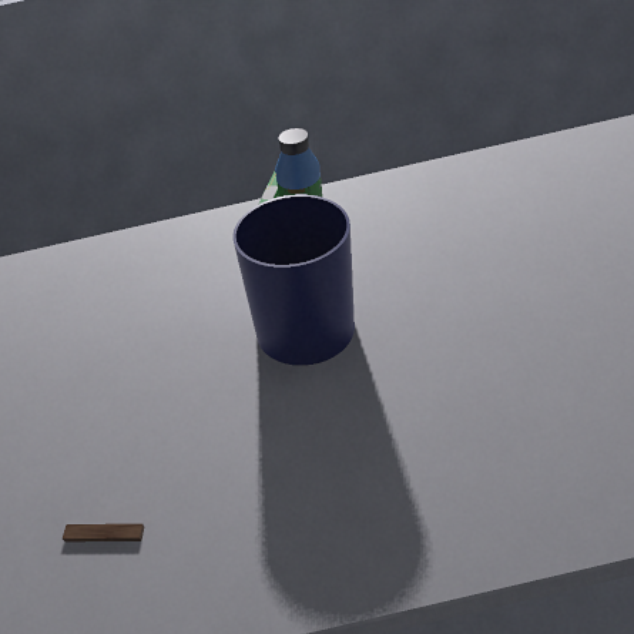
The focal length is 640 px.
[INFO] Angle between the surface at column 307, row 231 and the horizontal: 89°
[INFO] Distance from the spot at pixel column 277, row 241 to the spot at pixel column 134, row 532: 29 centimetres
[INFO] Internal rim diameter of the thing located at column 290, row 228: 9 centimetres
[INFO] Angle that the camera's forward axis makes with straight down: 46°
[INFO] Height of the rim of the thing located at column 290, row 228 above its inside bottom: 11 centimetres
